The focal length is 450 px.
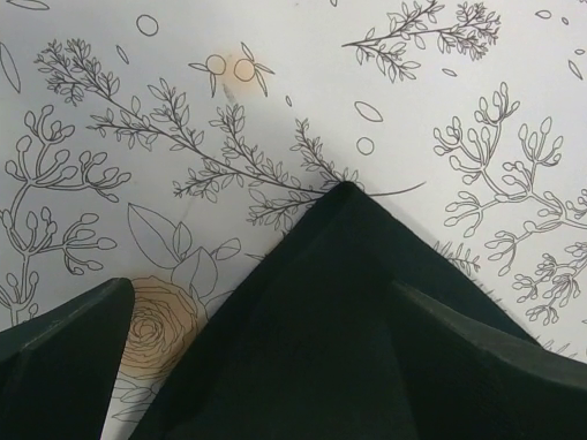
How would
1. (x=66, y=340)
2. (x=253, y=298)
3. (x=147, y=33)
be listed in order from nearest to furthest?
(x=66, y=340) → (x=147, y=33) → (x=253, y=298)

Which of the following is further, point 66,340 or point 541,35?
point 541,35

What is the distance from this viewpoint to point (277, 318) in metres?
0.161

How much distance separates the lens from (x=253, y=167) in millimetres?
150

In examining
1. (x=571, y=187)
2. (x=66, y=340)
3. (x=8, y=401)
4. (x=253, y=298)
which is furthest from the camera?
(x=571, y=187)

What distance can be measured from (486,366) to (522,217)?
0.364ft

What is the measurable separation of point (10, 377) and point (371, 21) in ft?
0.457

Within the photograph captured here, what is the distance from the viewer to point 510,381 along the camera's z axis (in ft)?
0.253

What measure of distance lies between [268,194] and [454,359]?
0.079m

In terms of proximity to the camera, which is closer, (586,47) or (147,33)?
(147,33)

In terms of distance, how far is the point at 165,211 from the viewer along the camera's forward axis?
0.478ft

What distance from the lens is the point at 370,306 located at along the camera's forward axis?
16.7 cm

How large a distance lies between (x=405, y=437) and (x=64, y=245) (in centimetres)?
15.0

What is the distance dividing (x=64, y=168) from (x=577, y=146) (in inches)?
7.19

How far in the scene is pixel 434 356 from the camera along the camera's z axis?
11.0 centimetres

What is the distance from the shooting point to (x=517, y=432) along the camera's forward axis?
0.075 m

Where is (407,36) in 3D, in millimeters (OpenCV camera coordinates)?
(37, -60, 153)

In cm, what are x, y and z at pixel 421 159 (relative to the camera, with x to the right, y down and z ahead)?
(4.5, -2.1, 16.3)

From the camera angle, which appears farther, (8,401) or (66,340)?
(66,340)

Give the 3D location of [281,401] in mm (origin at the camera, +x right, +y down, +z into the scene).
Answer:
(-4, 68, 168)

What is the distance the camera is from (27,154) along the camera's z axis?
0.132 metres

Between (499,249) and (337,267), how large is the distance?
0.067 meters

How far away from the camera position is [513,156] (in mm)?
172
